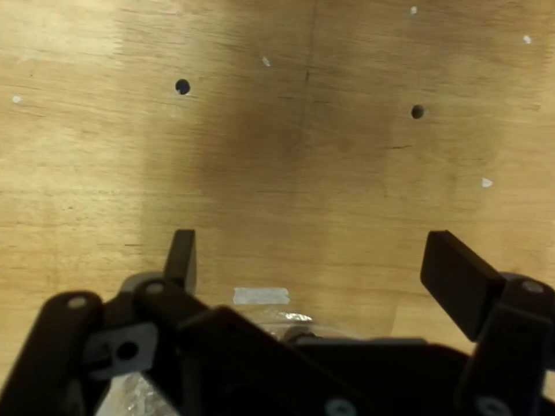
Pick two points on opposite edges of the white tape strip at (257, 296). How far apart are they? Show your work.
Real size ≈ 4.1 cm
Opposite edges: (233, 296), (288, 296)
Size in pixels = 288 − 233 = 55 px
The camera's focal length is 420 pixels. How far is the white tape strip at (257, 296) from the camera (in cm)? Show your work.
Depth = focal length × real size ÷ size in pixels = 420 × 4.1 ÷ 55 = 31.3 cm
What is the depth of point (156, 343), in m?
0.114
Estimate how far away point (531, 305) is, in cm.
10.6
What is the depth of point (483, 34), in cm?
27.8
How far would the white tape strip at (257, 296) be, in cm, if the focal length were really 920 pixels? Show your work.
Depth = focal length × real size ÷ size in pixels = 920 × 4.1 ÷ 55 = 68.6 cm
